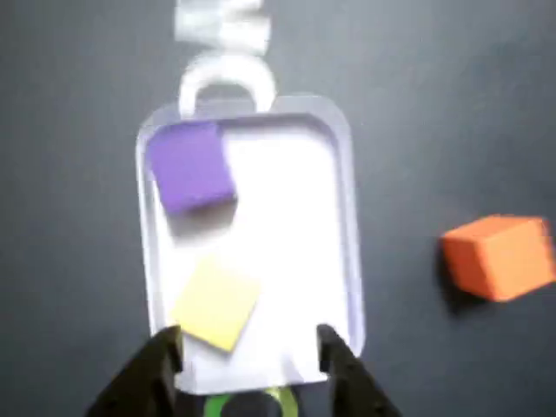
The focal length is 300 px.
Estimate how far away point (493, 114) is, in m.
0.122
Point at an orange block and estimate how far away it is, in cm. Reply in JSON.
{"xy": [499, 258], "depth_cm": 10.1}
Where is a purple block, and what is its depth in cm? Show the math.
Position in the image: (189, 166)
Opposite edges: (154, 176), (223, 157)
Apparent size = sqrt((223 - 154)**2 + (176 - 157)**2) = 72 px
True size ~ 2.2 cm
Distance = focal length * true size / apparent size = 300 * 2.2 / 72 = 9.2 cm
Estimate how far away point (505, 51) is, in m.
0.121
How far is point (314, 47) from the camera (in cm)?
11.4
